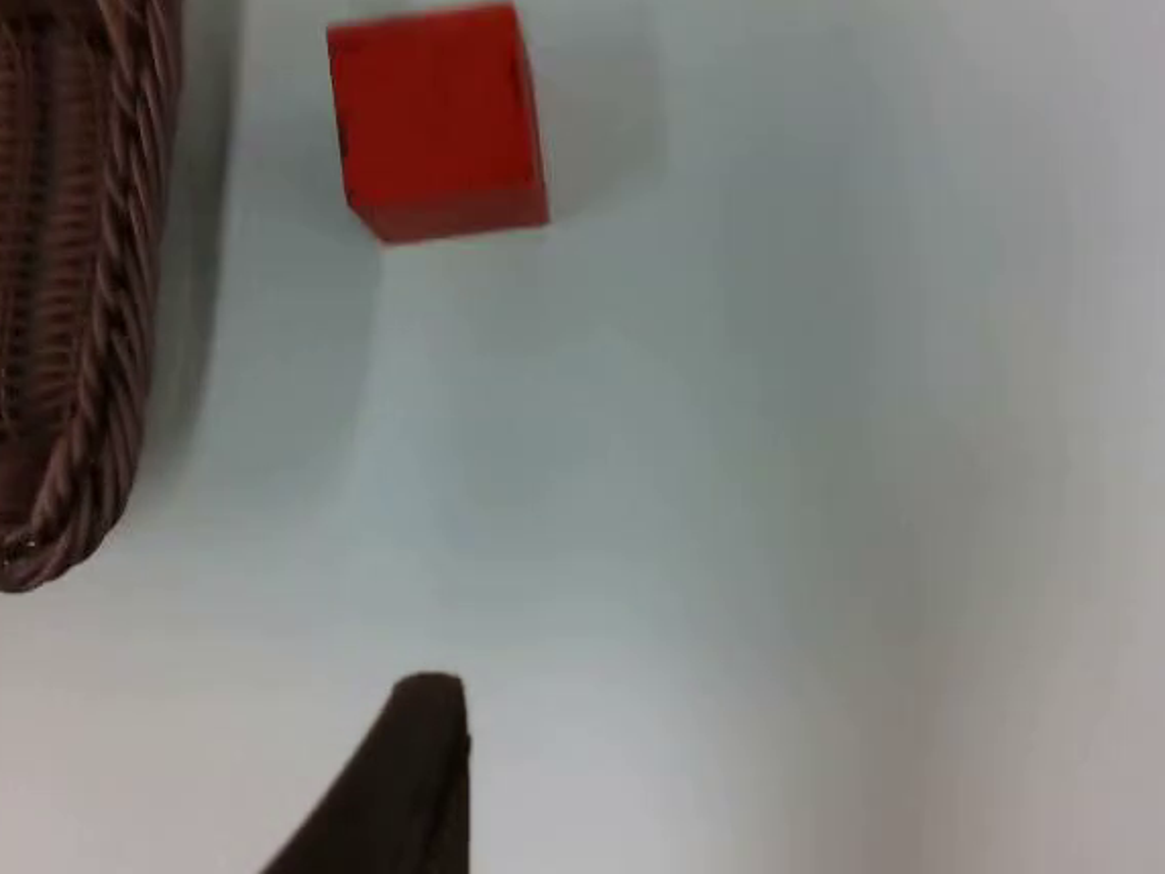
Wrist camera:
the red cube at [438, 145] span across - 5 cm
